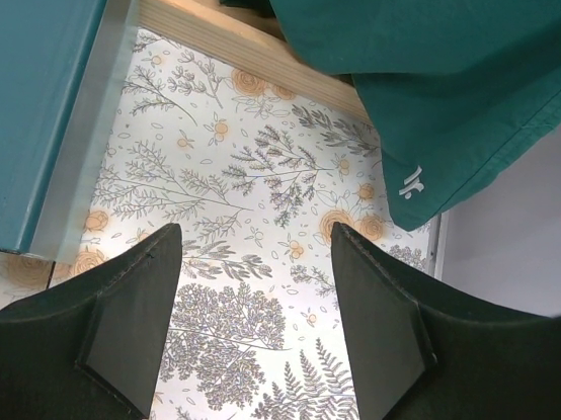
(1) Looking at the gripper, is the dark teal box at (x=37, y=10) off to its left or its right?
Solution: left
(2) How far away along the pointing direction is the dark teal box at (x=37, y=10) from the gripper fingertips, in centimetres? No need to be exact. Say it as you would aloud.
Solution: twelve centimetres
